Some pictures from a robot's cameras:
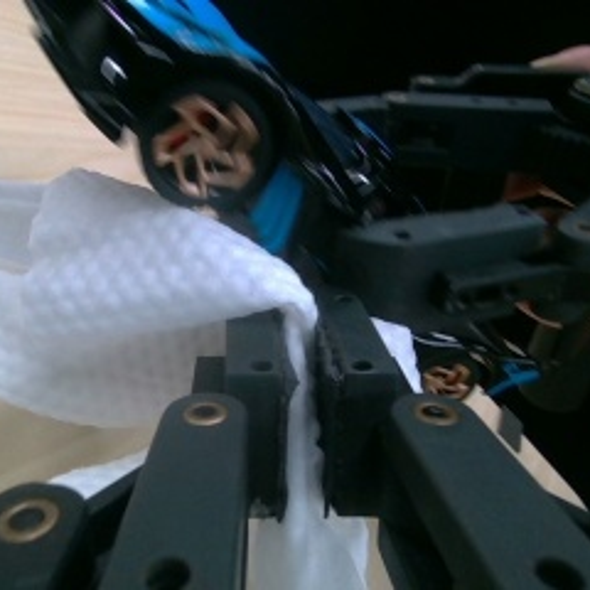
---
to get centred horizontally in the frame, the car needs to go right.
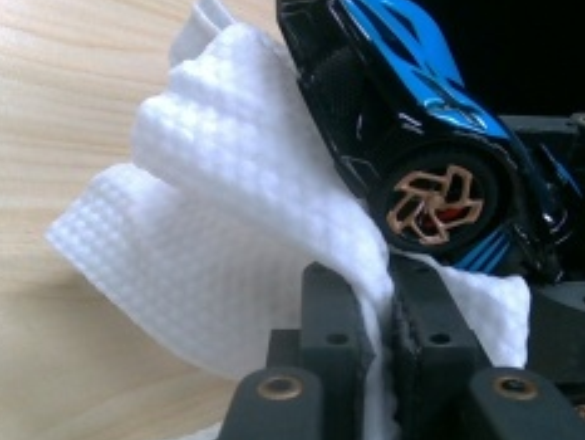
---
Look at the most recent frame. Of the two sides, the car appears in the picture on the right.
